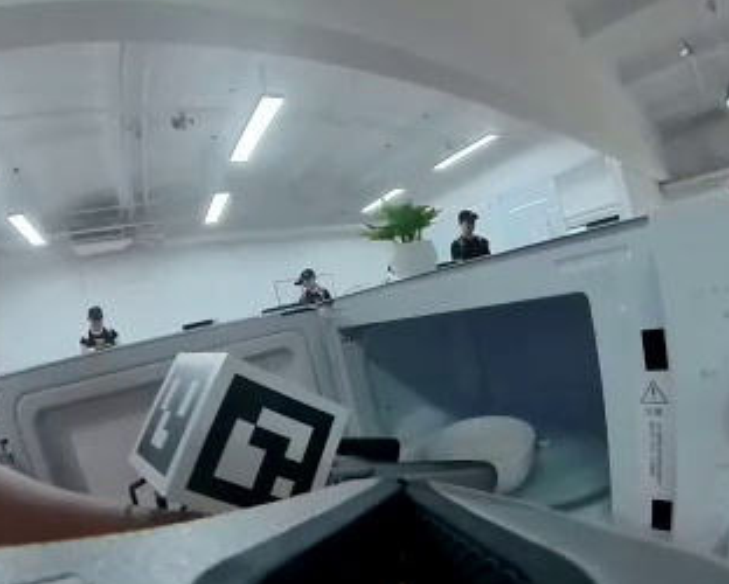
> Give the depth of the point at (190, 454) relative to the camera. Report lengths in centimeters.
It's roughly 11.9cm from the lens.
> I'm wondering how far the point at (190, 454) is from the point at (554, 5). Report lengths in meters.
Looks like 4.311m.
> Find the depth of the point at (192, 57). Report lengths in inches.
I'd say 105.2in.
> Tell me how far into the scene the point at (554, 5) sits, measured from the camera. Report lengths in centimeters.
266.5cm, roughly.
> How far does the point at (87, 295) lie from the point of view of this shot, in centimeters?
About 455.8cm from the camera.
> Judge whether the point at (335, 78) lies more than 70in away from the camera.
Yes.
